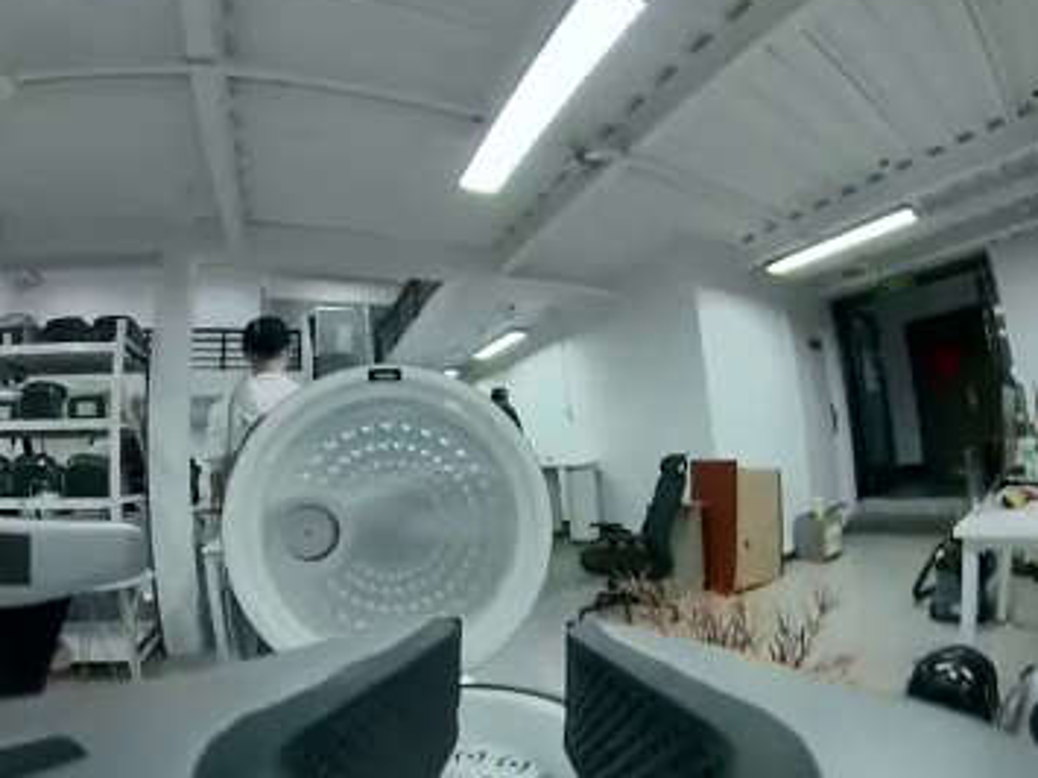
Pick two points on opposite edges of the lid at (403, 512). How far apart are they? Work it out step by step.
Real span ≈ 26.8 cm
Edge pixels: (223, 502), (550, 521)
Apparent span = √((550 − 223)² + (521 − 502)²) = 328 px
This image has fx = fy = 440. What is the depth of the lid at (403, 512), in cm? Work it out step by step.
Depth = focal length × real span ÷ apparent span = 440 × 26.8 ÷ 328 = 36.0 cm
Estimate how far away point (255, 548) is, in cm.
30.7
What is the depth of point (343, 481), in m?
0.345
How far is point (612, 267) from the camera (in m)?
3.906
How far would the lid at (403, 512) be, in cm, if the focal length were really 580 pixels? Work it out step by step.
Depth = focal length × real span ÷ apparent span = 580 × 26.8 ÷ 328 = 47.4 cm
